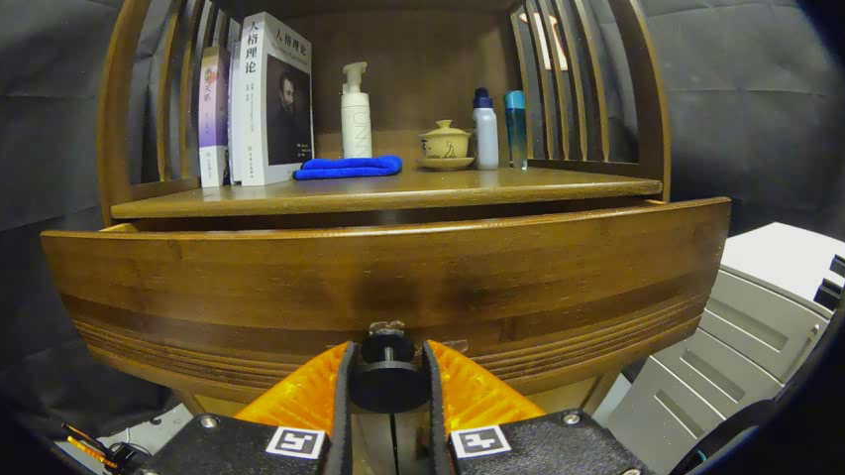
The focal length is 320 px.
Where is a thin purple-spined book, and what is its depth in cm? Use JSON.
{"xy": [212, 119], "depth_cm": 38.7}
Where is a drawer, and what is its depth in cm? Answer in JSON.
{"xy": [378, 288], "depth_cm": 15.3}
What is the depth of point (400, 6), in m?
0.497
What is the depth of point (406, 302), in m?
0.154
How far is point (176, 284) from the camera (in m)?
0.153
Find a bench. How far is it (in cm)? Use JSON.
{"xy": [388, 190], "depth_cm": 24.4}
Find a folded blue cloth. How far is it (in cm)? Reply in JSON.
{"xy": [349, 167], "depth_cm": 43.3}
